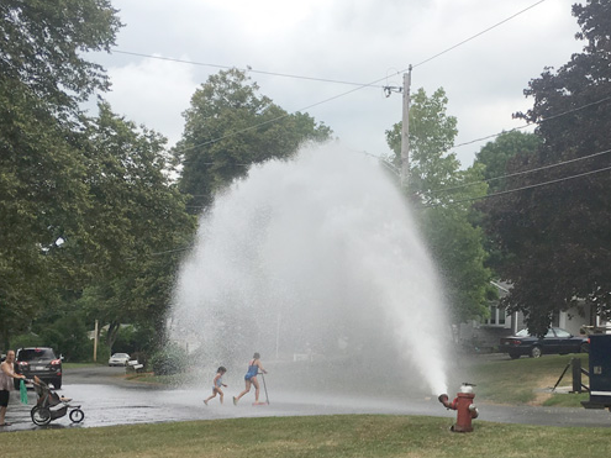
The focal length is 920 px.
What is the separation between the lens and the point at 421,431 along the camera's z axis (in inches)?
576

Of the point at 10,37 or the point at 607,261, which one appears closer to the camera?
the point at 10,37

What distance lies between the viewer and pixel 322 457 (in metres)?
13.1

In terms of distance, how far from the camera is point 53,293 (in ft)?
157

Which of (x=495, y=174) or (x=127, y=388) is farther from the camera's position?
(x=495, y=174)

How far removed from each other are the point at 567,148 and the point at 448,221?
6.24 metres

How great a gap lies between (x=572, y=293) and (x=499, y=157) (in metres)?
47.9

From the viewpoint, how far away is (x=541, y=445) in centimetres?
1291

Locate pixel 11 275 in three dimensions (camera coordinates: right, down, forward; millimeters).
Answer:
(-10359, 1654, 32411)

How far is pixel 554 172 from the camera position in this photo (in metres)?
32.9

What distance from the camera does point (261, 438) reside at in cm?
1539

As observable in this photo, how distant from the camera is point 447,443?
13487 millimetres

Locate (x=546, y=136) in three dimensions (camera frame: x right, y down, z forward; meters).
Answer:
(9.33, -3.59, 35.56)

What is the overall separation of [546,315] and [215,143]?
31.0m

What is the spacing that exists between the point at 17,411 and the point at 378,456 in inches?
601

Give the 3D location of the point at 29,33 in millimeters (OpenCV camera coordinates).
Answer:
(-7736, -5457, 25710)

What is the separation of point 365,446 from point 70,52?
17.4 meters

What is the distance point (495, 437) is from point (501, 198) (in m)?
22.5

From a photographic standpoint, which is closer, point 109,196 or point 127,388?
point 109,196

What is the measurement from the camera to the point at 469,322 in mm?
60968

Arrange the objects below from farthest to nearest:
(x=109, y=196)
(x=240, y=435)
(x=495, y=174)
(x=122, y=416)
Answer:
(x=495, y=174), (x=109, y=196), (x=122, y=416), (x=240, y=435)

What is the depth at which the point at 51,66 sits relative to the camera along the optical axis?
88.2ft

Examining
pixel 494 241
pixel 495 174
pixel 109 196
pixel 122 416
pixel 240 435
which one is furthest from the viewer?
pixel 495 174
